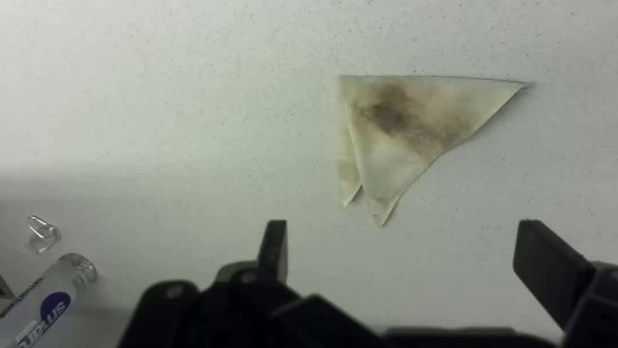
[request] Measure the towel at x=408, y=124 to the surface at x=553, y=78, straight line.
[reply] Close to 15.9 centimetres.
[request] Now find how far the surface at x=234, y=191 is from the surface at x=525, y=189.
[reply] Somewhere around 39.8 centimetres.
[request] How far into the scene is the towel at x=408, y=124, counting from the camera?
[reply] The camera is 49.6 centimetres from the towel at x=408, y=124.
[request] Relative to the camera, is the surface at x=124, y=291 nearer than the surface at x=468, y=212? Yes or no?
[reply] no
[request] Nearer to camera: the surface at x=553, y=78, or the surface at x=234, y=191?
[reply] The closer one is the surface at x=553, y=78.
